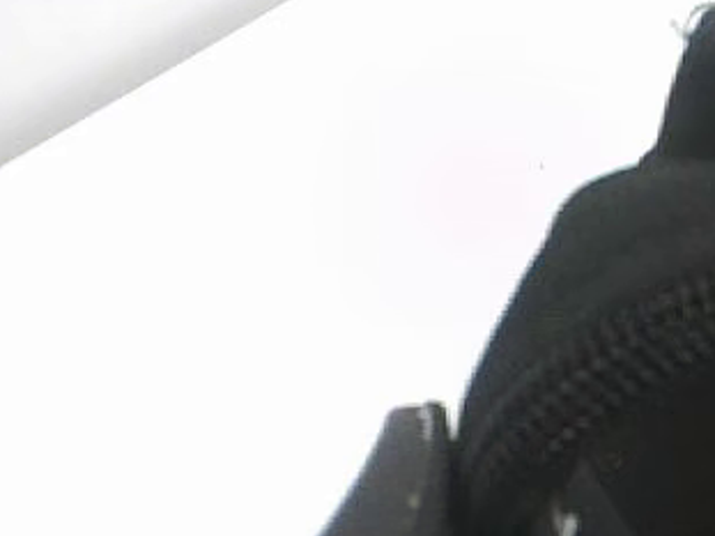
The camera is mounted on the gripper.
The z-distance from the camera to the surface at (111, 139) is 44 centimeters.
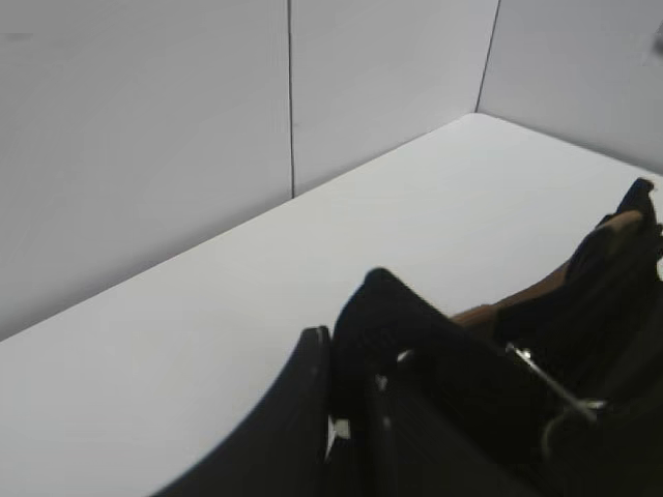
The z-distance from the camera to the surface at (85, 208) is 41 centimeters.
